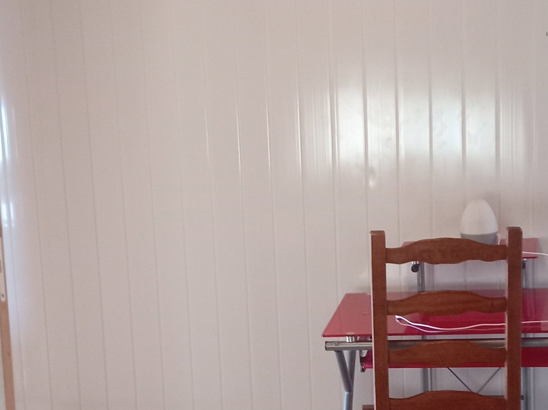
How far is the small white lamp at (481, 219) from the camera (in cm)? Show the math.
Opposite edges: (481, 198), (481, 243)
Physical span ≈ 12.7 cm
Span in the image = 243 − 198 = 45 px
Focal length ≈ 1130 px
Distance = focal length × physical span ÷ span in the image = 1130 × 12.7 ÷ 45 = 318.9 cm
